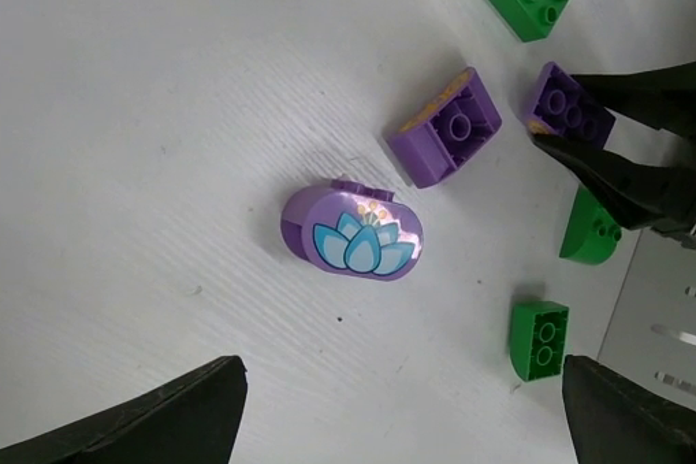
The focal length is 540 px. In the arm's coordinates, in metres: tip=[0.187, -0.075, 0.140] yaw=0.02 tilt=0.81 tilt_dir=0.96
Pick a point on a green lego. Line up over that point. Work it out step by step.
Green lego: at (536, 338)
Going straight down, the gripper lands at: (263, 280)
Error right in the image ~ 0.166 m
Error up in the image ~ -0.055 m
Image right, in the arm's axes = (cos(yaw), sin(yaw)) = (cos(0.02), sin(0.02)) = (1.000, 0.020)
Image up, in the arm's axes = (-sin(yaw), cos(yaw)) = (-0.020, 1.000)
Move = error right * image right + error up * image up = 0.166 * (1.000, 0.020) + (-0.055) * (-0.020, 1.000) = (0.167, -0.052) m
Target = tip + move = (0.187, -0.075) + (0.167, -0.052) = (0.354, -0.127) m
Distance to move = sqrt(0.167**2 + (-0.052)**2) = 0.175 m
Lined up before the move (within 0.02 m)? 0.175 >= 0.02, so no
